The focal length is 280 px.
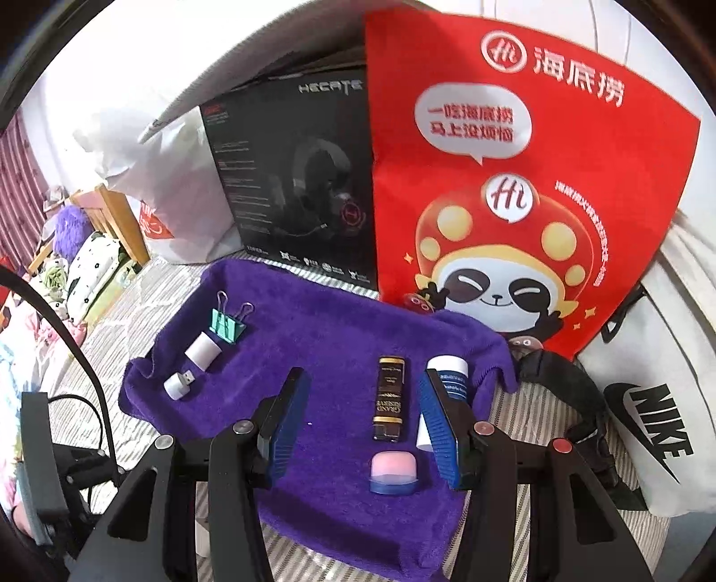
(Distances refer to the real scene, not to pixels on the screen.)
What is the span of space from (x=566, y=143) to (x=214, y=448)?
0.219 metres

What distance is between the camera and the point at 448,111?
13.3cm

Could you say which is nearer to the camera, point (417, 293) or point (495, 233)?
point (495, 233)

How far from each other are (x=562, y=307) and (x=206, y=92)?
1.117 feet

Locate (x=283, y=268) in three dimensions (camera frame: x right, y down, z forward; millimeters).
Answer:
(-98, -44, 324)

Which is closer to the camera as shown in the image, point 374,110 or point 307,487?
point 374,110

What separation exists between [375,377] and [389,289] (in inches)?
3.43

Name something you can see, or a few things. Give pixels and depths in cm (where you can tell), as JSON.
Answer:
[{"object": "towel", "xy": [322, 349], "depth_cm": 26.4}, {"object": "white cylinder", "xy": [203, 350], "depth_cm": 24.3}, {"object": "black headset box", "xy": [299, 178], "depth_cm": 23.9}, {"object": "red panda bag", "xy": [514, 170], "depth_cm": 14.1}, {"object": "white Nike bag", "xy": [644, 425]}, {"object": "small white USB plug", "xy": [178, 385], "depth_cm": 22.4}]

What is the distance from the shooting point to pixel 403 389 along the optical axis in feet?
0.756

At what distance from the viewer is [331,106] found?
172 mm

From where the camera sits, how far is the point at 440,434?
0.084 meters

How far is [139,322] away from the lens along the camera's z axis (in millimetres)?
312

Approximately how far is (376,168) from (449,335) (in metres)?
0.151

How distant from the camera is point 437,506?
157 millimetres

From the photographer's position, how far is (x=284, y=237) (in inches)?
12.32

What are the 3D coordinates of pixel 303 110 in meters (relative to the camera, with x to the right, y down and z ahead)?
(-0.049, -0.159, 0.182)

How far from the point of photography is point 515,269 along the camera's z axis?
0.186m

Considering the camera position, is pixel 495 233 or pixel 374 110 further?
pixel 495 233
